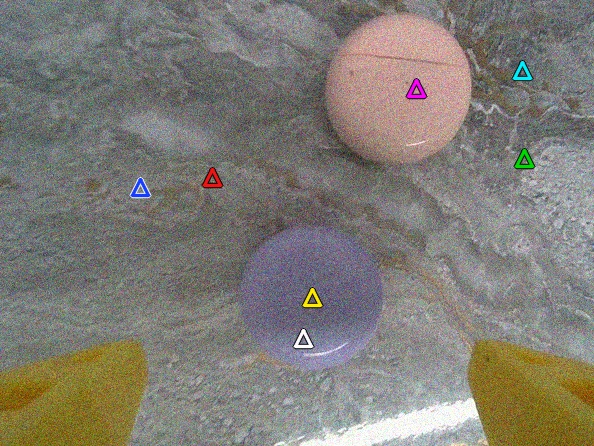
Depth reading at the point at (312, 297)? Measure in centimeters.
Close to 12.9 centimeters.
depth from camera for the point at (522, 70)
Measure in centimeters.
It's 13.9 centimeters away.
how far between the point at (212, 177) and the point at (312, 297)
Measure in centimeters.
About 5.8 centimeters apart.
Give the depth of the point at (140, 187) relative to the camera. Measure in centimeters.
It's about 13.5 centimeters away.
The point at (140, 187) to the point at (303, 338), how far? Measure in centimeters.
About 8.2 centimeters.
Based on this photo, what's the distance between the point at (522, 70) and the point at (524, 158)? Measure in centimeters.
Around 3.4 centimeters.
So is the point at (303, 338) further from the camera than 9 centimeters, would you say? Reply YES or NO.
YES.
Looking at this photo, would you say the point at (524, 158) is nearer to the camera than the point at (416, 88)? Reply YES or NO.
NO.
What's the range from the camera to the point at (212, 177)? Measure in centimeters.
It's 13.6 centimeters away.
